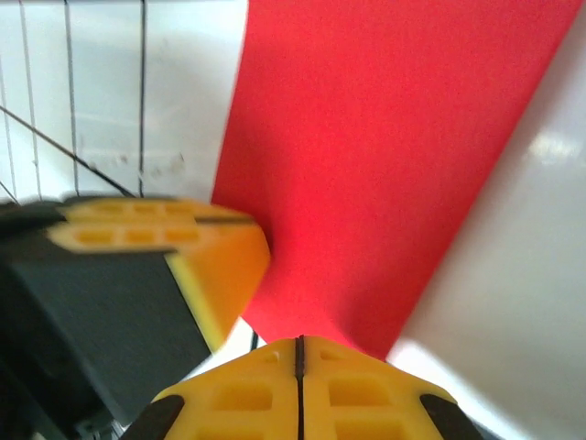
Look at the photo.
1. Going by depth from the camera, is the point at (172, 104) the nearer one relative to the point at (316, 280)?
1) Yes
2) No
2
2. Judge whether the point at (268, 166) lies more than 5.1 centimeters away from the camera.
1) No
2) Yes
2
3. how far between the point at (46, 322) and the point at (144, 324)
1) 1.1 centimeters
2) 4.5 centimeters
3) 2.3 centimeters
3
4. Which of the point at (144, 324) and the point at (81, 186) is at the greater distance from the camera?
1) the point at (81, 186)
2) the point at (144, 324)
1
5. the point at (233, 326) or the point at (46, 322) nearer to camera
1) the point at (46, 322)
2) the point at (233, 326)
1
